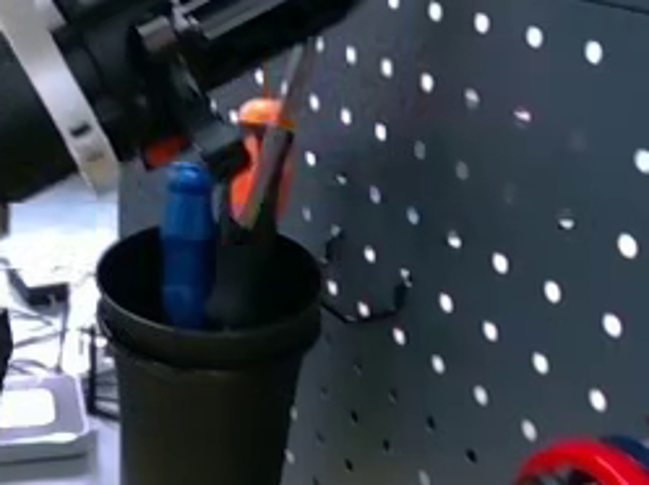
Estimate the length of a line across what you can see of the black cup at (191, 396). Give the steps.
Real span: about 6.2 cm
Edge pixels: (118, 401), (295, 390)
Span in pixels = sqrt((295 - 118)^2 + (401 - 390)^2) = 177 px
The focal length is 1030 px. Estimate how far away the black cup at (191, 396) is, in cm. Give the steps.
Distance from the camera = focal length * real span / span in pixels = 1030 * 6.2 / 177 = 36.1 cm
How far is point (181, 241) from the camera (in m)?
0.346
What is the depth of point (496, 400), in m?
0.317
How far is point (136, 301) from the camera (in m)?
0.379
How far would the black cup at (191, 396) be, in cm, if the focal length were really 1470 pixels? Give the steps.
Distance from the camera = focal length * real span / span in pixels = 1470 * 6.2 / 177 = 51.5 cm
